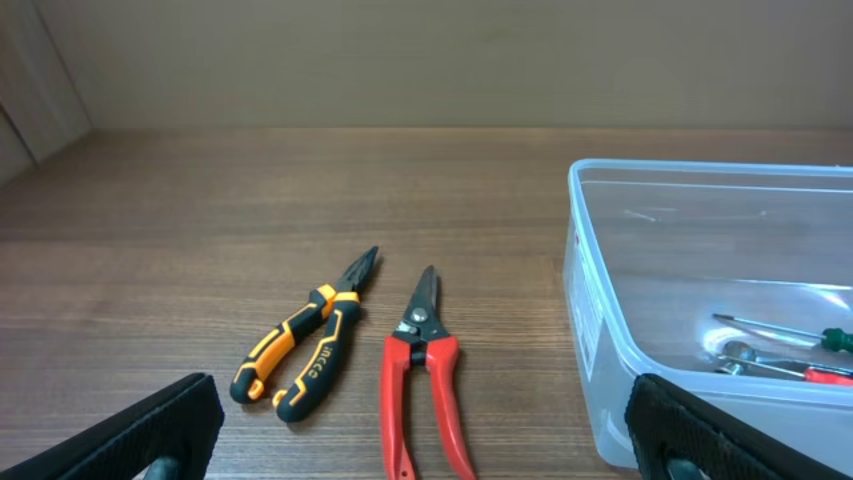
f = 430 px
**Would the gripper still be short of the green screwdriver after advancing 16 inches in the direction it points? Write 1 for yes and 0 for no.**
0

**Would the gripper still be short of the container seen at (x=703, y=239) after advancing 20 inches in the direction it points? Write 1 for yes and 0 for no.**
0

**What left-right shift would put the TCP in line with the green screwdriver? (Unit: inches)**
right 10.7 inches

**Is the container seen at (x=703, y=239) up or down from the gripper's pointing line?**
down

